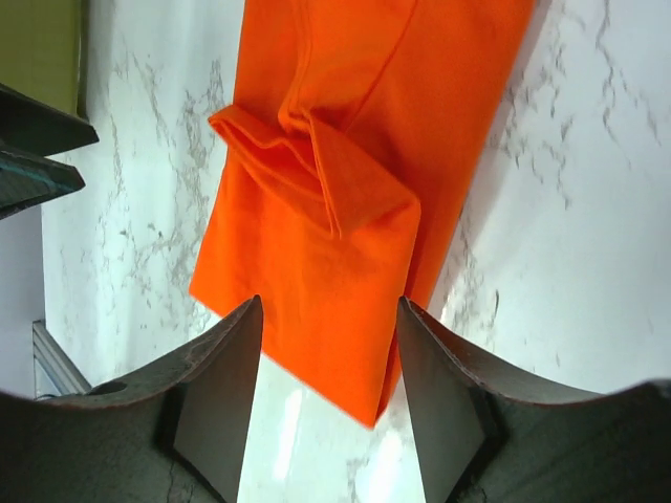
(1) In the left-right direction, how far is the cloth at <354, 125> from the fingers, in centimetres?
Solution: Looks like 1.4 cm right.
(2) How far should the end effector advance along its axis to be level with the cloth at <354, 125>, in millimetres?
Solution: It's 115 mm.
